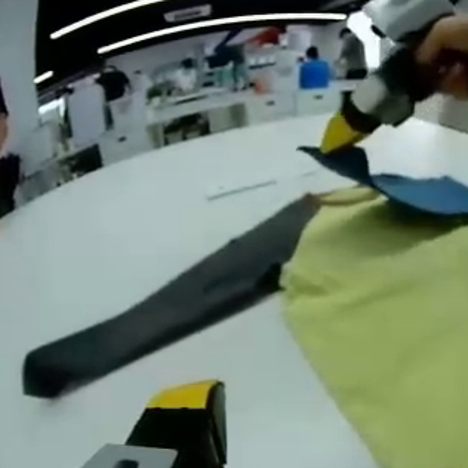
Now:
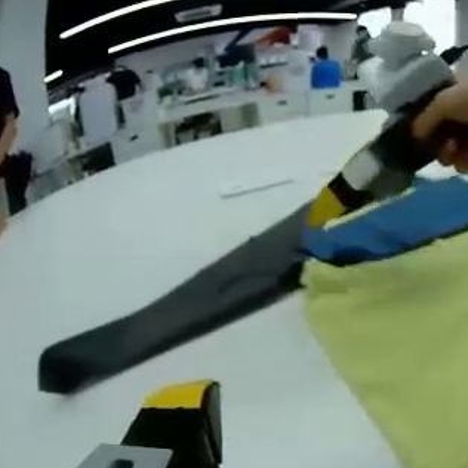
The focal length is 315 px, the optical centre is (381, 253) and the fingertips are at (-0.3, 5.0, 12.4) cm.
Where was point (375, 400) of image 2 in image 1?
[355, 405]
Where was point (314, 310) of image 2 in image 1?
[293, 313]
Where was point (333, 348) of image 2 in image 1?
[313, 352]
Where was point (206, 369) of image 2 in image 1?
[195, 371]
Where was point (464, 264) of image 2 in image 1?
[447, 264]
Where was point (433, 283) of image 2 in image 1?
[415, 284]
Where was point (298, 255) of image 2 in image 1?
[277, 256]
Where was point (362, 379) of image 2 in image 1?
[342, 384]
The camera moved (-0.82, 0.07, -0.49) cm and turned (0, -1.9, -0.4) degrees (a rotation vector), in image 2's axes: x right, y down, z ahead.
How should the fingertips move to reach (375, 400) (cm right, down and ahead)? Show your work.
In image 1: (355, 405)
Lens distortion: too large to triangulate
Depth ≈ 20.4 cm
Right of the camera ≈ -0.4 cm
Down from the camera ≈ 10.3 cm
From the fingertips = (right, down, depth) - fingertips = (-0.4, 10.3, 20.4) - (-0.3, 5.0, 12.4) = (-0.1, 5.3, 8.0) cm
Is that point where the fingertips would close? no
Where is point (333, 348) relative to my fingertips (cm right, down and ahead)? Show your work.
In image 1: (313, 352)
Lens distortion: too large to triangulate
Depth ≈ 24.2 cm
Right of the camera ≈ -3.8 cm
Down from the camera ≈ 7.6 cm
From the fingertips = (right, down, depth) - fingertips = (-3.8, 7.6, 24.2) - (-0.3, 5.0, 12.4) = (-3.5, 2.6, 11.8) cm
Is that point where the fingertips would close? no
